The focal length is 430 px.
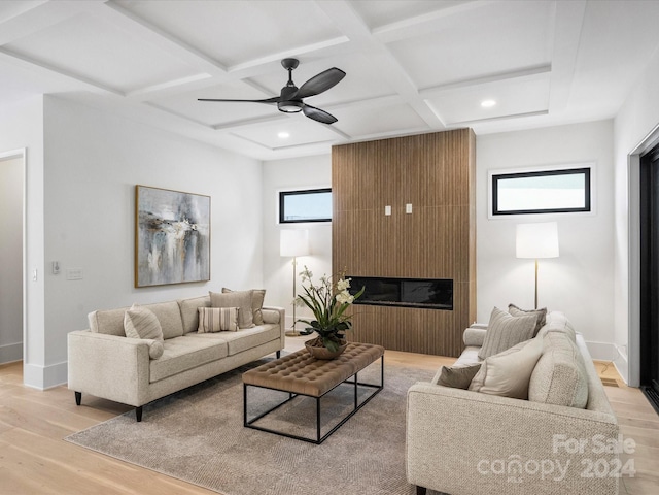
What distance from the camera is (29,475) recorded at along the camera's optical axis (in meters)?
2.46

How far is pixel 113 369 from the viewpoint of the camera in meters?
3.29

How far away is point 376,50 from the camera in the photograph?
10.2 feet

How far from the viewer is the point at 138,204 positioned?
4852 millimetres

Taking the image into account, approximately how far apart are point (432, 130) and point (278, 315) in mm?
2921

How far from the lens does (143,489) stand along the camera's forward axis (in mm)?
2322

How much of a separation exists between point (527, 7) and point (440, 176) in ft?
8.94

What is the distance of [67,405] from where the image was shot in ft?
11.6

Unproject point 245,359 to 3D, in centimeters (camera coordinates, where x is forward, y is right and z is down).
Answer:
(435, -86, 114)

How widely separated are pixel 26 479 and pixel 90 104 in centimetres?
341

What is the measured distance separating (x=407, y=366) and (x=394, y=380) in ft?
1.79

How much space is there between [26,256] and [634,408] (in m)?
5.58

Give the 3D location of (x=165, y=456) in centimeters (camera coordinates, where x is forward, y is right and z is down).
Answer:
(267, -103, 131)

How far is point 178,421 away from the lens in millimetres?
3217

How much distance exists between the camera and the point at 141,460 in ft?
8.61

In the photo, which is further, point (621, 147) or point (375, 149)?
point (375, 149)

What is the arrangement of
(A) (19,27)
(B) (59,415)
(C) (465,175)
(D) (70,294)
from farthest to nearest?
1. (C) (465,175)
2. (D) (70,294)
3. (B) (59,415)
4. (A) (19,27)

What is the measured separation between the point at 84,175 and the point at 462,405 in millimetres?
4162

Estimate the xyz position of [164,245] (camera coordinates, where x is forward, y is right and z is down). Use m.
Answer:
(5.18, -2.01, -0.02)

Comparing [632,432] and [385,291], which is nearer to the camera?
[632,432]

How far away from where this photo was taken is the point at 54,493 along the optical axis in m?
2.29

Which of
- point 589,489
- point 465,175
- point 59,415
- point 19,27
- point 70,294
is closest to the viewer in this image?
point 589,489

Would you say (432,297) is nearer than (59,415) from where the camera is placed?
No
